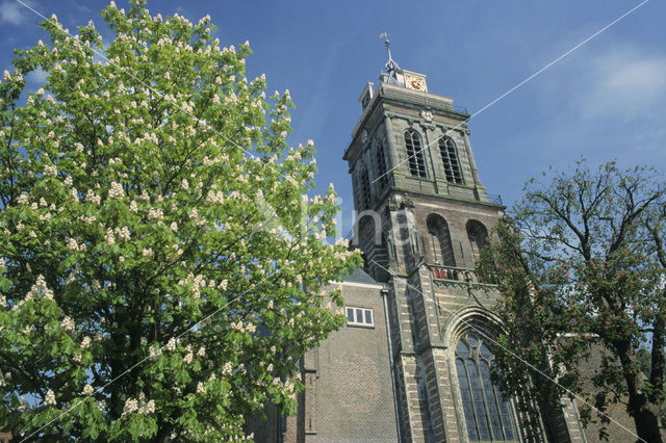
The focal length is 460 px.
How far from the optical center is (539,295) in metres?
16.6

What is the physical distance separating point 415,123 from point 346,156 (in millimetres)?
7814

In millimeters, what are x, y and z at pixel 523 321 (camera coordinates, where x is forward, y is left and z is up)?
(16922, -7087, -3727)

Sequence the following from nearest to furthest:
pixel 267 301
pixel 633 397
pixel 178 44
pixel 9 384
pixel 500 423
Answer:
pixel 9 384
pixel 267 301
pixel 178 44
pixel 633 397
pixel 500 423

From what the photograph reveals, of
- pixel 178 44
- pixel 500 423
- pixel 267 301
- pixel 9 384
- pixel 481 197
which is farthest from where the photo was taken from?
pixel 481 197

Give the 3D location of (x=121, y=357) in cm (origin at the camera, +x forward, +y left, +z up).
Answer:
(859, 399, -256)

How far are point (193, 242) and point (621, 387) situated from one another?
564 inches

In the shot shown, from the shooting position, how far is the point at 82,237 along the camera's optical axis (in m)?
7.81

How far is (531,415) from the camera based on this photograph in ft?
58.1

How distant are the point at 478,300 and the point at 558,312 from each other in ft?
24.4

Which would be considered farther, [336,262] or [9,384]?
[336,262]

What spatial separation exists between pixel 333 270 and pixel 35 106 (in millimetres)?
6869

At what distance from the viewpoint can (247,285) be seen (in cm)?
976

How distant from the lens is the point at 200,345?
892cm

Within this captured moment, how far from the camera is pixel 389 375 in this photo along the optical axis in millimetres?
21625

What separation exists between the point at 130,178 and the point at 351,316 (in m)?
15.5

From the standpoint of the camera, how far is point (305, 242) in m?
10.2

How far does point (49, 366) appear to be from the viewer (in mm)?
7633

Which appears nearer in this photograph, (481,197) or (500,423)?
(500,423)

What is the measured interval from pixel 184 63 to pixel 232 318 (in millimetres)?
5996

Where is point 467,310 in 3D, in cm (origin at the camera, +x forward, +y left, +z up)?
(2344, -693, -457)

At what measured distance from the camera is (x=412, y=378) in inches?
832

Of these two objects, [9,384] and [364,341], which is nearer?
[9,384]
